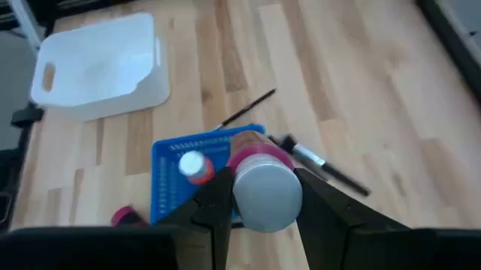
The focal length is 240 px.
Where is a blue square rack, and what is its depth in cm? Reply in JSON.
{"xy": [173, 190], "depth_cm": 34.9}
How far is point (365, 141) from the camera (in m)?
0.35
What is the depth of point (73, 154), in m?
0.41
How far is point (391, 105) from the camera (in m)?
0.37
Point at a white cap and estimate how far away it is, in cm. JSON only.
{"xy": [192, 166], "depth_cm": 26.5}
